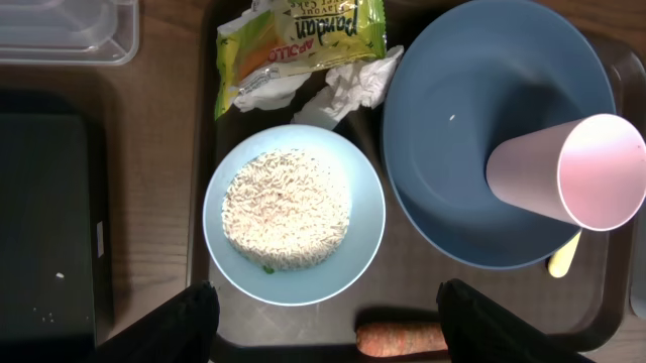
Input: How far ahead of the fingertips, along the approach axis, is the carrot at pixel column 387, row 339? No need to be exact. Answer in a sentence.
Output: To be level with the carrot at pixel column 387, row 339, the gripper must still advance 11 cm.
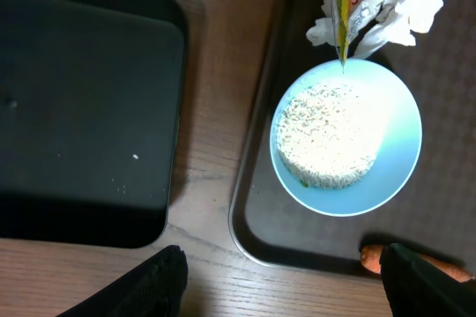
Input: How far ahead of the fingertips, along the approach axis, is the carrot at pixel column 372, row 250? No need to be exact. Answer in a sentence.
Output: To be level with the carrot at pixel column 372, row 250, the gripper must still advance 14 cm.
